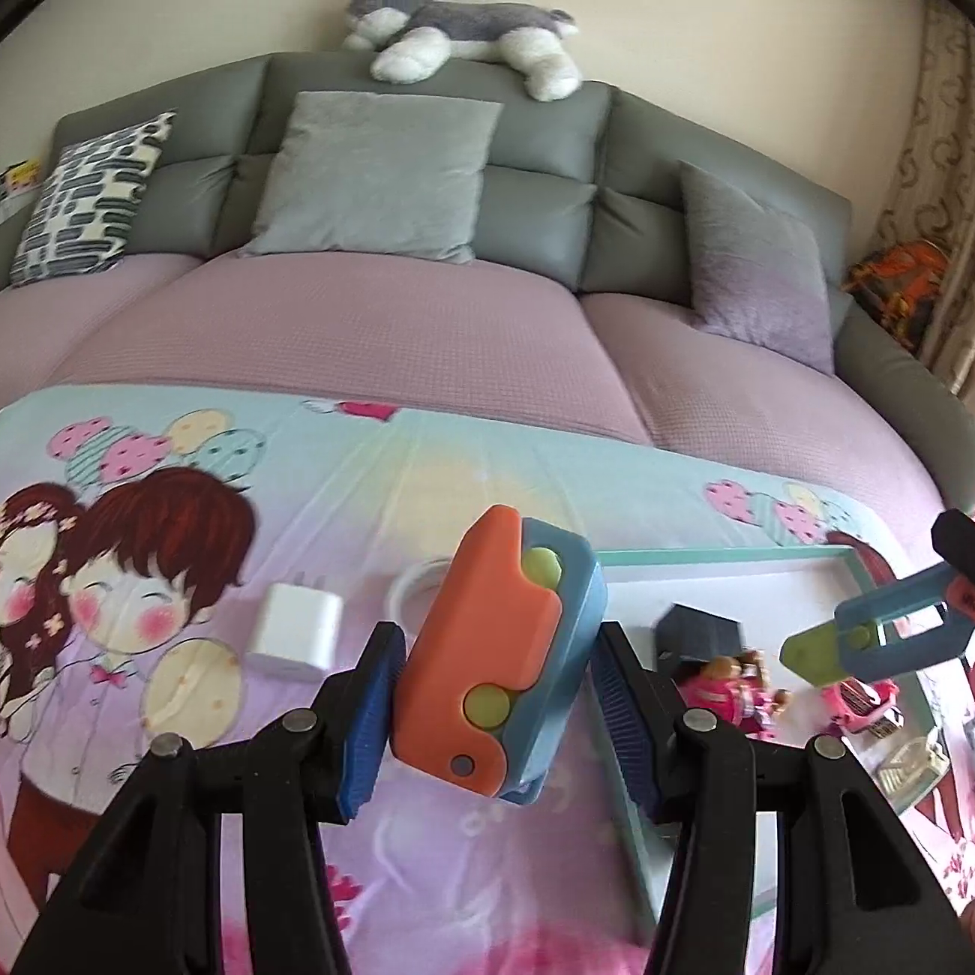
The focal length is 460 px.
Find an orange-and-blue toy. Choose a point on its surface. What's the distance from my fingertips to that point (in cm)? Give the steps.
Where the fingertips would meet: pixel (493, 636), depth ≈ 13.1 cm
Orange-and-blue toy: pixel (500, 657), depth ≈ 10.3 cm
Forward = object depth − fingertip depth = 10.3 − 13.1 = -2.8 cm
Right of the fingertips ≈ 0.2 cm
Down from the fingertips ≈ -0.2 cm
Distance = √(forward² + right² + down²) = √((-2.8)² + 0.2² + (-0.2)²) = 2.8 cm
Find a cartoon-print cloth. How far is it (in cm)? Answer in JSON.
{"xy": [121, 601], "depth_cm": 20.7}
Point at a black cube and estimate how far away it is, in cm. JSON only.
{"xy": [703, 631], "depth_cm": 24.5}
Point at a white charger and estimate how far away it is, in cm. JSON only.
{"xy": [298, 631], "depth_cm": 20.9}
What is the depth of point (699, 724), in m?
0.075
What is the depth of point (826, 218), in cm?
80.7
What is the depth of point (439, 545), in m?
0.292
